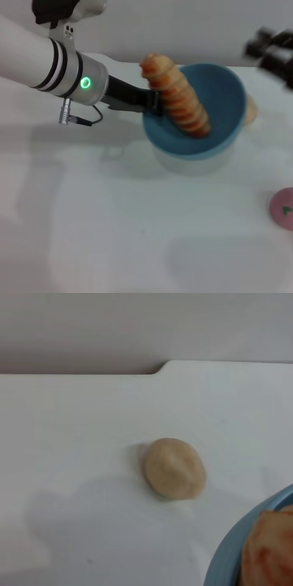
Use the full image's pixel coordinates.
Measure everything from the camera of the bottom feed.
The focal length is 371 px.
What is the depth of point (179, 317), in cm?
42.2
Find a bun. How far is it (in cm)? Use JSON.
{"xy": [173, 467], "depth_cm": 35.5}
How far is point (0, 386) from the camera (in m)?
0.340
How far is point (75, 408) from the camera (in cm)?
37.4
